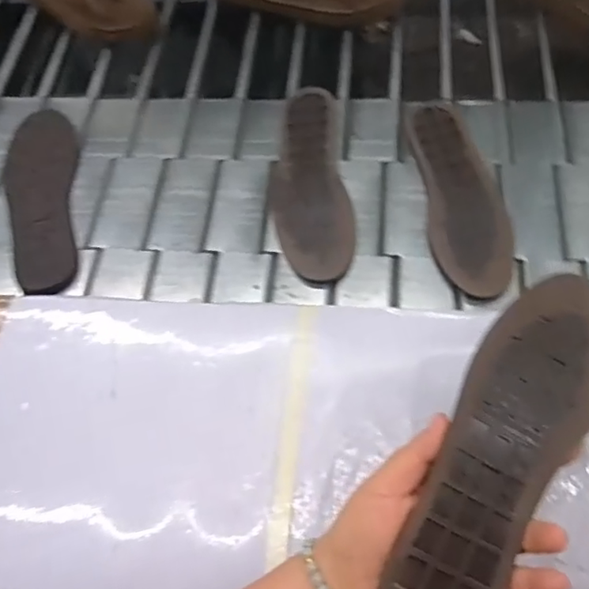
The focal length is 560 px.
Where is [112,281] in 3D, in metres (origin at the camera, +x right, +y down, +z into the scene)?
(-0.186, -0.013, 0.609)

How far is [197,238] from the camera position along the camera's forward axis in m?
0.629

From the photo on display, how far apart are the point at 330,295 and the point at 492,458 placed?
0.910ft

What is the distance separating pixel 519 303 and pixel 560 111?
38.3 centimetres

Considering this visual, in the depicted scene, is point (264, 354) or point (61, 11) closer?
point (264, 354)

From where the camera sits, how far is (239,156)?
66.7 cm

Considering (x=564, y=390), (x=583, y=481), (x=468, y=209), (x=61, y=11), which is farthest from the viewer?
(x=61, y=11)

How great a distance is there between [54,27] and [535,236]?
70.3 centimetres

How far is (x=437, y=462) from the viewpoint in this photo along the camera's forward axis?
1.056ft

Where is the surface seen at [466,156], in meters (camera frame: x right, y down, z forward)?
(0.191, -0.152, 0.611)

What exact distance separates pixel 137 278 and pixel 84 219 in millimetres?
107

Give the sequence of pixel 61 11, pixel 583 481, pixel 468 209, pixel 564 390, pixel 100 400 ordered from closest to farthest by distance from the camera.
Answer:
pixel 564 390
pixel 583 481
pixel 100 400
pixel 468 209
pixel 61 11

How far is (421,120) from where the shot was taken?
2.134 feet

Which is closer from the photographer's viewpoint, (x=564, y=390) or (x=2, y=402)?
(x=564, y=390)

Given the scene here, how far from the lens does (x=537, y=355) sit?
1.171ft

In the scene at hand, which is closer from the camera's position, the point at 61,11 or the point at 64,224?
the point at 64,224

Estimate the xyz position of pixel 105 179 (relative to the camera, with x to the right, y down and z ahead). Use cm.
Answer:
(-21.5, -13.3, 68.2)

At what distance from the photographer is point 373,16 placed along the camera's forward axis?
0.736 m

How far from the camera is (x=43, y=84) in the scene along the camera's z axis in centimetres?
76.4

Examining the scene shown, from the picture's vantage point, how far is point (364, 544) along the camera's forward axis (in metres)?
0.319

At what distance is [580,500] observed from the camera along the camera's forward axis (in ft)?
1.325

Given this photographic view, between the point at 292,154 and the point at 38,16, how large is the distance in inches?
17.86

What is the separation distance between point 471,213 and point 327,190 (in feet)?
0.515
